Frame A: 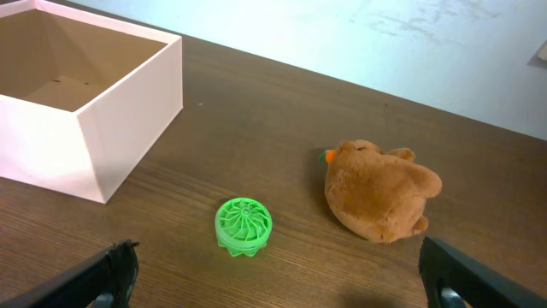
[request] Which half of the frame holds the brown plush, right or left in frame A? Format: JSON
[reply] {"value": "right"}
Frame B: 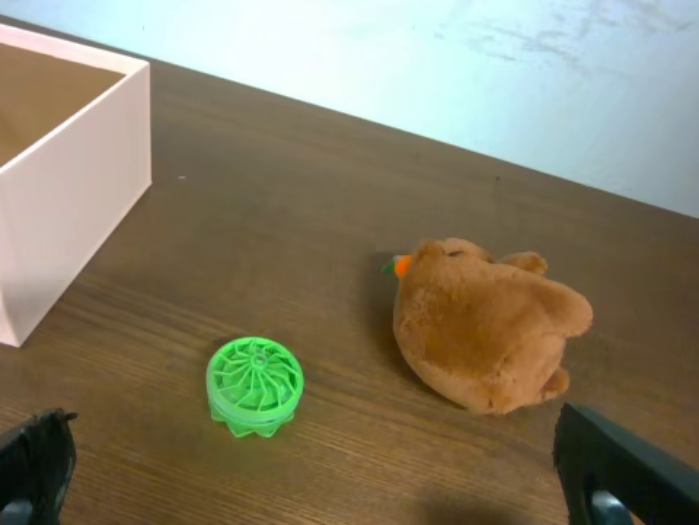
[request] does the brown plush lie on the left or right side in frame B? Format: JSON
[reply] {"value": "right"}
